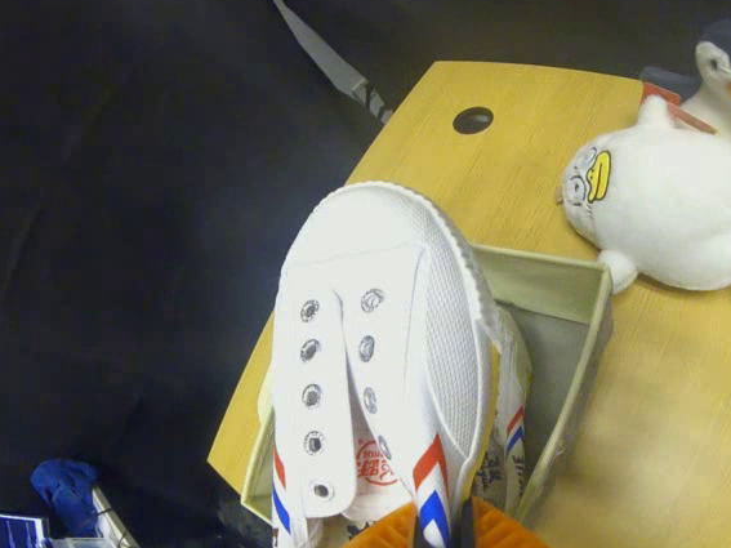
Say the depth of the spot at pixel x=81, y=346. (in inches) 31 in from the camera.
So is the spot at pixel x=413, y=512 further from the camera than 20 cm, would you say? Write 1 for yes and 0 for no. 0
